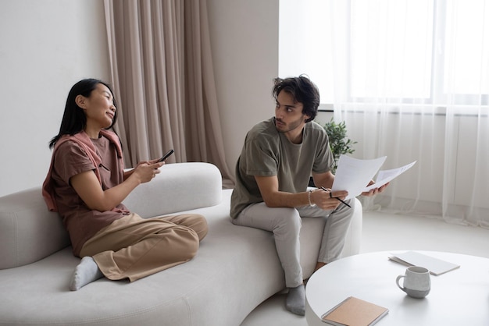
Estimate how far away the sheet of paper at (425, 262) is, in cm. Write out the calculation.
Edges: (388, 257), (459, 266)
Physical size ≈ 26.3 cm
Size in pixels = √((459 − 388)² + (266 − 257)²) = 72 px
Focal length ≈ 500 px
Distance = focal length × physical size / size in pixels = 500 × 26.3 / 72 = 182.6 cm
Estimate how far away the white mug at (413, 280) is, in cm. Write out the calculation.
Edges: (395, 282), (431, 282)
Physical size ≈ 11.0 cm
Size in pixels = 431 − 395 = 36 px
Distance = focal length × physical size / size in pixels = 500 × 11.0 / 36 = 152.8 cm
